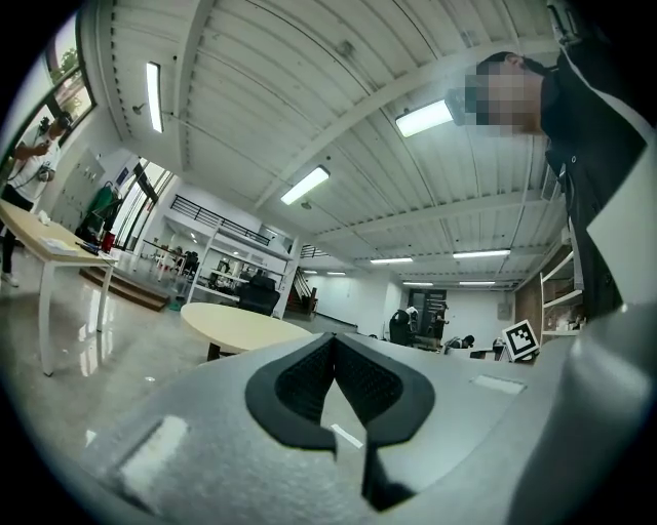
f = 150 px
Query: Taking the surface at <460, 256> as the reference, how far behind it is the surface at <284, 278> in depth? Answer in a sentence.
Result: The gap is 105 centimetres.
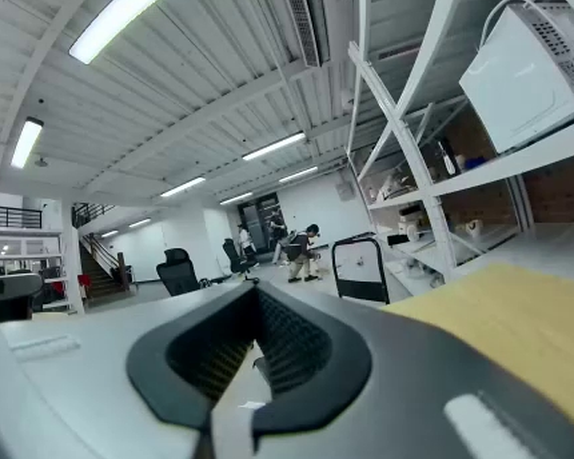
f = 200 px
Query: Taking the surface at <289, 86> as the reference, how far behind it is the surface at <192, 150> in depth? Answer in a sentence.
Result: The gap is 122 centimetres.
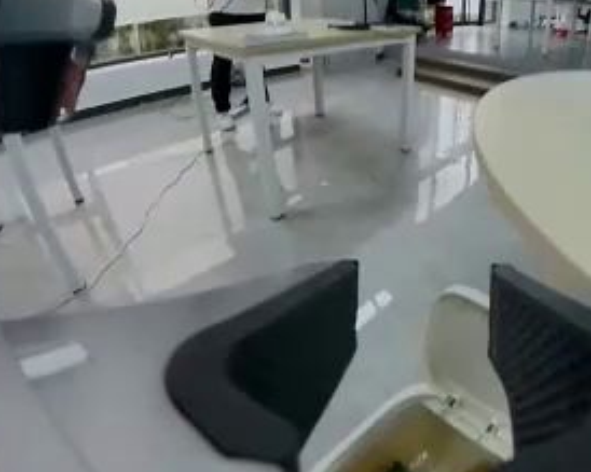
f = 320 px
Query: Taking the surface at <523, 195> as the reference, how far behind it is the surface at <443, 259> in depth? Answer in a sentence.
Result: The gap is 90 centimetres.
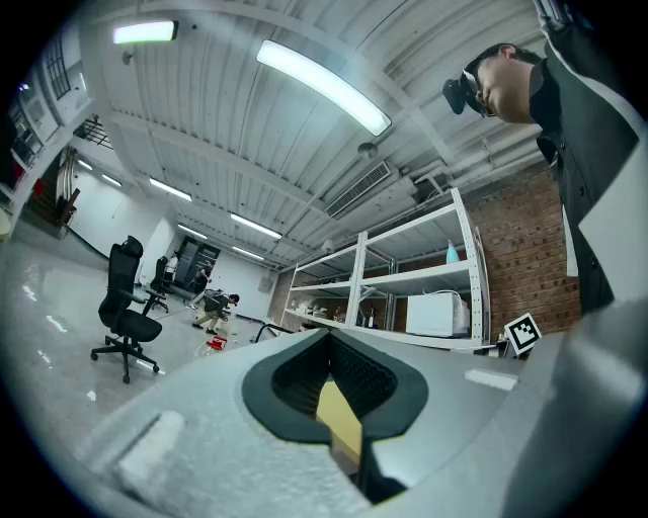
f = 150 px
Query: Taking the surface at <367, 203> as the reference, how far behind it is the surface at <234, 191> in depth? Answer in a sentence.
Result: The gap is 73 centimetres.
